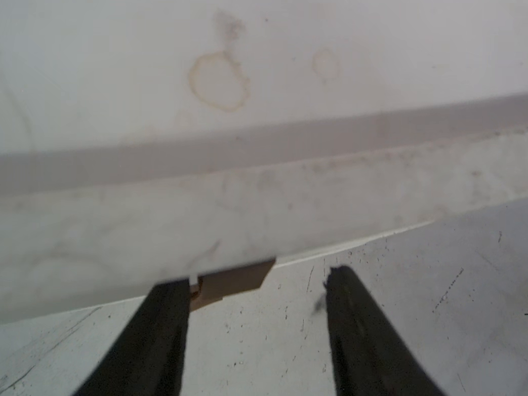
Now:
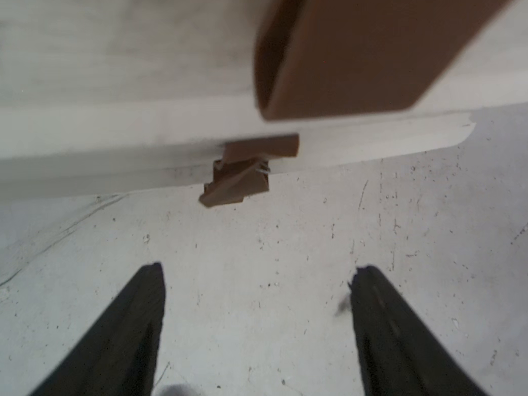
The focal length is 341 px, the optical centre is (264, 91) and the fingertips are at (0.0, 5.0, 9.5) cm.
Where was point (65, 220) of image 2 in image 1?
[69, 320]
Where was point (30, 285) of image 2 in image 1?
[41, 379]
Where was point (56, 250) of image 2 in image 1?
[63, 347]
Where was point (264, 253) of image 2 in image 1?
[230, 336]
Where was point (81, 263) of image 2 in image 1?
[82, 356]
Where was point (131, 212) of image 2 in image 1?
[123, 309]
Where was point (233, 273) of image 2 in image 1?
[205, 356]
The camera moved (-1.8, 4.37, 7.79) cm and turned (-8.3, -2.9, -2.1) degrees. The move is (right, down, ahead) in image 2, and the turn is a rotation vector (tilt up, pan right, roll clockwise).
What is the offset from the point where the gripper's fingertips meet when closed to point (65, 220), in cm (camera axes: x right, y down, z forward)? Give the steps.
Same point in image 1: (69, 320)
Lens distortion: small
Corrected for the turn = (69, 320) rotated by (8.3, 2.9, 2.1) degrees = (99, 243)
Shift in x = 99 − 65 = 34 px
Pixels from centre = 99 − 264 = -165 px
Depth = (focal length × move right − pixels from centre × move ahead) ÷ shift = (341 × (-1.8) − (-165) × 7.79) ÷ 34 = (-613.8 − (-1285.35)) ÷ 34 = 671.55 ÷ 34 = 19.8 cm
Right of the camera ≈ -11.5 cm
Down from the camera ≈ 7.1 cm
From the fingertips = (right, down, depth) − fingertips = (-11.5, 7.1, 19.8) − (0.0, 5.0, 9.5) = (-11.5, 2.1, 10.3) cm
If I closed now, would that point be between the fingertips? no
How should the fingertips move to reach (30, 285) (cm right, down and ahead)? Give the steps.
Same point in image 1: (41, 379)
Lens distortion: small
Corrected for the turn = (41, 379) rotated by (8.3, 2.9, 2.1) degrees = (77, 290)
Shift in x = 77 − 30 = 47 px
Pixels from centre = 77 − 264 = -187 px
Depth = (focal length × move right − pixels from centre × move ahead) ÷ shift = (341 × (-1.8) − (-187) × 7.79) ÷ 47 = (-613.8 − (-1456.73)) ÷ 47 = 842.93 ÷ 47 = 17.9 cm
Right of the camera ≈ -12.3 cm
Down from the camera ≈ 9.5 cm
From the fingertips = (right, down, depth) − fingertips = (-12.3, 9.5, 17.9) − (0.0, 5.0, 9.5) = (-12.3, 4.5, 8.4) cm
If I closed now, would that point be between the fingertips? no
